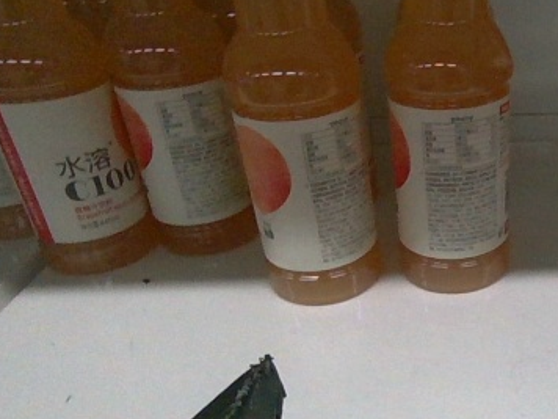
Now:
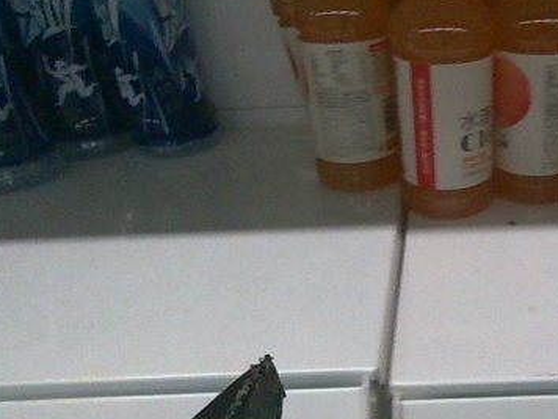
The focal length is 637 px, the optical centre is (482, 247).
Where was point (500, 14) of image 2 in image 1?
[99, 43]
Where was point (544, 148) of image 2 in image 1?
[184, 194]
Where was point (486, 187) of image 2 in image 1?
[133, 237]
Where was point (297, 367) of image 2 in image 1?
out of view
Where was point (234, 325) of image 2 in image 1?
out of view
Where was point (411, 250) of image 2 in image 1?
[5, 315]
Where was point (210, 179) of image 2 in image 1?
out of view
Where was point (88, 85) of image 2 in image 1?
out of view
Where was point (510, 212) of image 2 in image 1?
[157, 266]
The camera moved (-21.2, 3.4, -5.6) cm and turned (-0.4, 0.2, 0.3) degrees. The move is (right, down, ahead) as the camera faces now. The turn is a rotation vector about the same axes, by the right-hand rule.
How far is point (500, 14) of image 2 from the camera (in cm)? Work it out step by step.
Match in image 1: (99, 43)
Lens distortion: small
Without the rotation = (99, 43) rotated by (0.4, -0.2, -0.3) degrees = (94, 40)
Shift in x = 94 - 500 = -406 px
Pixels from centre = 94 - 482 = -388 px
Depth = (focal length * move right - pixels from centre * move ahead) / shift = (637 * (-21.2) - (-388) * (-5.6)) / (-406) = (-13504.4 - 2172.8) / (-406) = -15677.2 / (-406) = 38.6 cm
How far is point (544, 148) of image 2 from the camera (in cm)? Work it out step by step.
Match in image 1: (184, 194)
Lens distortion: small
Without the rotation = (184, 194) rotated by (0.4, -0.2, -0.3) degrees = (181, 191)
Shift in x = 181 - 544 = -363 px
Pixels from centre = 181 - 482 = -301 px
Depth = (focal length * move right - pixels from centre * move ahead) / shift = (637 * (-21.2) - (-301) * (-5.6)) / (-363) = (-13504.4 - 1685.6) / (-363) = -15190 / (-363) = 41.8 cm
